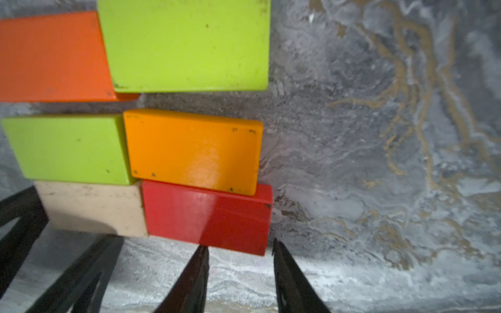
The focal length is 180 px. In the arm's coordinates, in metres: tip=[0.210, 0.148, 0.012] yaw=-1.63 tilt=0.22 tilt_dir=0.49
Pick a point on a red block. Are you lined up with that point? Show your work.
Red block: pixel (209, 214)
Spot straight below the gripper: (245, 243)
Gap right in the image ≈ -0.015 m
Gap up in the image ≈ 0.029 m
Image right, in the arm's axes = (cos(yaw), sin(yaw)) = (cos(-1.63), sin(-1.63)) = (-0.059, -0.998)
Image up, in the arm's axes = (-sin(yaw), cos(yaw)) = (0.998, -0.059)
Move = gap right × image right + gap up × image up = -0.015 × (-0.059, -0.998) + 0.029 × (0.998, -0.059) = (0.030, 0.013) m
New position = tip + move = (0.210, 0.148) + (0.030, 0.013) = (0.240, 0.161) m
Length of the move = √(0.030² + 0.013²) = 0.033 m
Lined up (within 0.02 m)? 0.033 ≥ 0.02, so no
